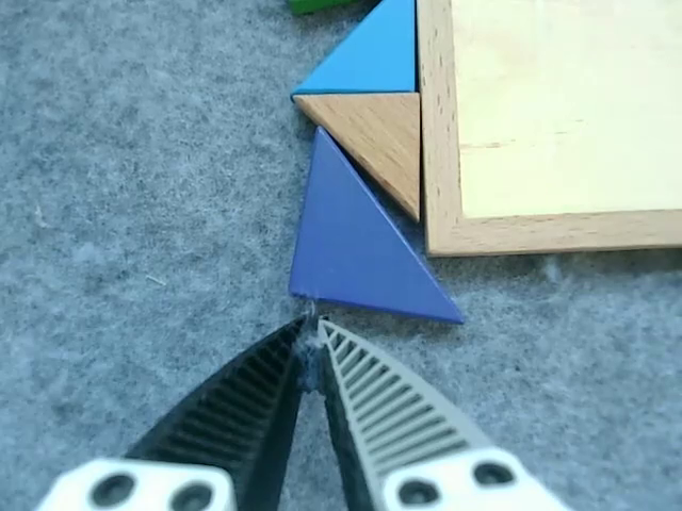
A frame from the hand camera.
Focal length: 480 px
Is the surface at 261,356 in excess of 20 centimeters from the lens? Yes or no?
No.
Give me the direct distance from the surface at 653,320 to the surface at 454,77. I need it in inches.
3.2 inches
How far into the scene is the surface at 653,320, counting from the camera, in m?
It's roughly 0.125 meters from the lens.
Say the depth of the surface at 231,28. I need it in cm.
14.1 centimeters or so.
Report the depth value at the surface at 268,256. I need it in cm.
13.4 centimeters.
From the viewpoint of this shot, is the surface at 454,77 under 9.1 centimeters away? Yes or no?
No.
